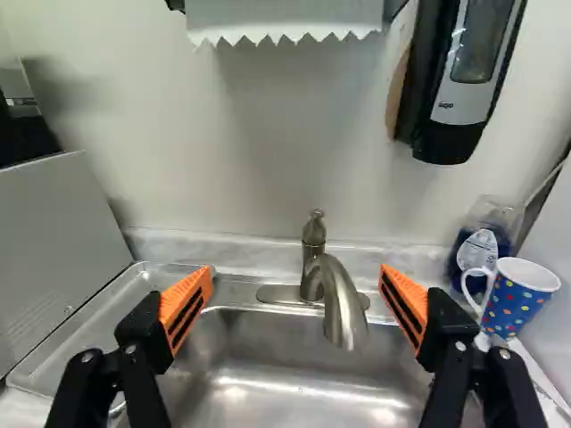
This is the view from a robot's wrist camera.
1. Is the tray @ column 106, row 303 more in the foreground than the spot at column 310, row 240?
no
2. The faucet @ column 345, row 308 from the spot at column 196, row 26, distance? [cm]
The faucet @ column 345, row 308 and the spot at column 196, row 26 sit about 33.8 centimeters from each other.
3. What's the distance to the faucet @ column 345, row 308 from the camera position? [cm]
From where the picture was taken, the faucet @ column 345, row 308 is about 23.5 centimeters away.
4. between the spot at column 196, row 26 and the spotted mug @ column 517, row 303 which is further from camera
As for the spot at column 196, row 26 and the spotted mug @ column 517, row 303, the farther away is the spotted mug @ column 517, row 303.
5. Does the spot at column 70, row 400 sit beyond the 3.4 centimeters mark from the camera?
yes
